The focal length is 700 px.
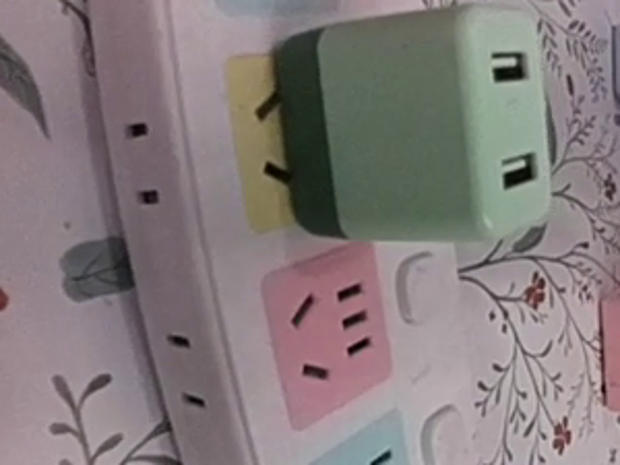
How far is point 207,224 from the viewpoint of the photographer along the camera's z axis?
127 millimetres

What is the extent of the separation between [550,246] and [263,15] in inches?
7.33

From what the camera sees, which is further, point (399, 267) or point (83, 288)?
point (399, 267)

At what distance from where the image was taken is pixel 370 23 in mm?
118

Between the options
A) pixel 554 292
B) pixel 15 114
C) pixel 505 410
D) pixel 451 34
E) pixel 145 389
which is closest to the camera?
pixel 451 34

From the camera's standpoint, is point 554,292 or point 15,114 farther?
point 554,292

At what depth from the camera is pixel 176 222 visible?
0.128 meters

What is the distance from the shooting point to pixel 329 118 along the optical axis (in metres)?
0.127

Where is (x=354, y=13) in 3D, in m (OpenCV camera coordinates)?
(0.009, -0.049, 0.152)

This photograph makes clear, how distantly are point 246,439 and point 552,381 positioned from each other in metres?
0.189

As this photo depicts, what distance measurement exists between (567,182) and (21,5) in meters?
0.232

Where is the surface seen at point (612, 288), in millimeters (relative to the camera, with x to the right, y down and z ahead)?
(150, 27, 326)

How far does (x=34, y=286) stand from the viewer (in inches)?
5.29

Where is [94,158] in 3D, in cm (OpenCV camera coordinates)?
(-4.6, -1.6, 14.4)

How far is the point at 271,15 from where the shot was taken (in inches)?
5.37

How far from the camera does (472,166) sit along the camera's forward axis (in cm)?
10.9

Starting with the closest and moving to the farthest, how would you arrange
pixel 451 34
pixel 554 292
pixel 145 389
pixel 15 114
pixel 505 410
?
pixel 451 34
pixel 15 114
pixel 145 389
pixel 505 410
pixel 554 292

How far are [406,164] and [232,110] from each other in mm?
35

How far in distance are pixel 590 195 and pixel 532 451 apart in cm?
12.0

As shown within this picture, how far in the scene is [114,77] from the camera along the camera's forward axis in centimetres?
13.3

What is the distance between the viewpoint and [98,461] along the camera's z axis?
0.143 metres

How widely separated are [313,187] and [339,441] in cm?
5.6
